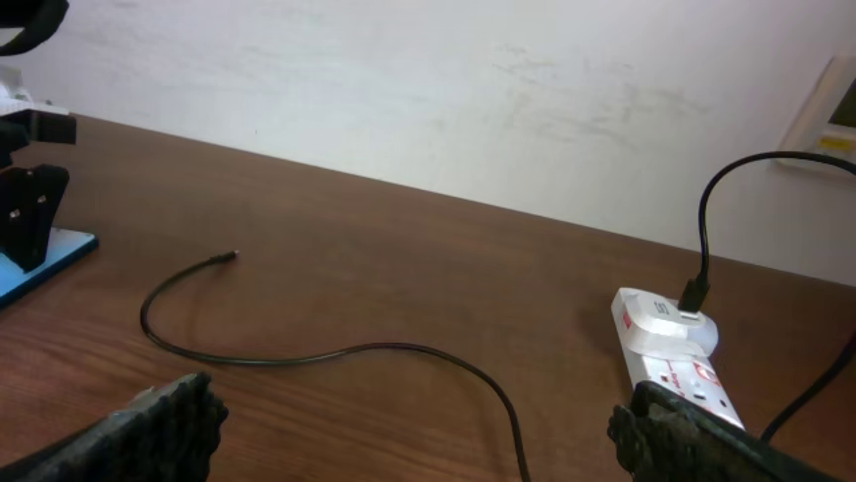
The white charger adapter within 0.2m of the fingers' ends?
Options: Yes | No
No
